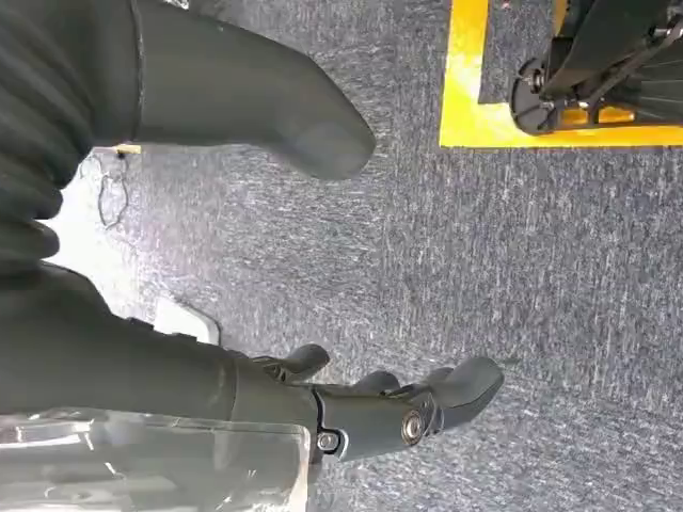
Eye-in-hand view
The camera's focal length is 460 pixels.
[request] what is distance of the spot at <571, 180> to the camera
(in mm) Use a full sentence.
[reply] The distance from the camera to the spot at <571, 180> is 548mm.
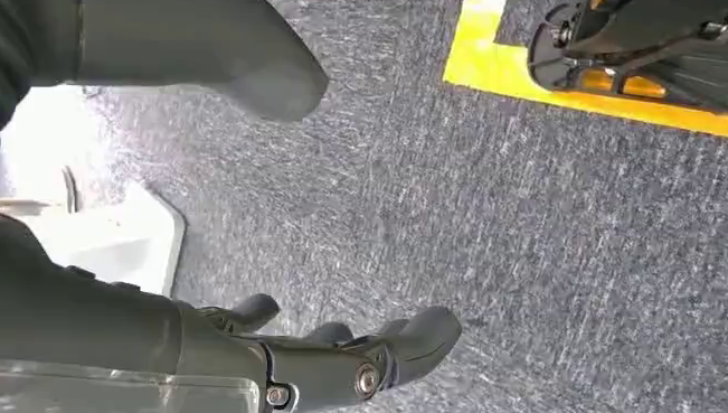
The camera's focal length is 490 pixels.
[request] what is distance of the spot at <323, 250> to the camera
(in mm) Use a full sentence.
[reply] The distance from the camera to the spot at <323, 250> is 815mm.
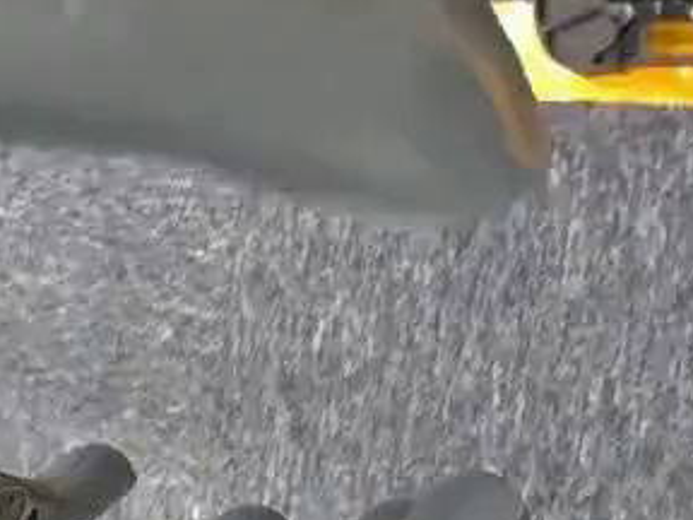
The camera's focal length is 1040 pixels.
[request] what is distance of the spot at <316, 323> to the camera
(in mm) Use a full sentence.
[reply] The distance from the camera to the spot at <316, 323> is 712mm.
